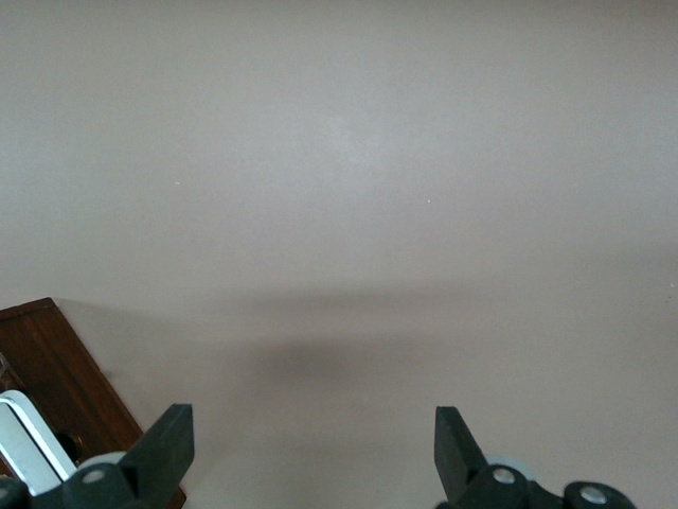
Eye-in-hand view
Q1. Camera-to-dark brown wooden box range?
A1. approximately 20.0 in

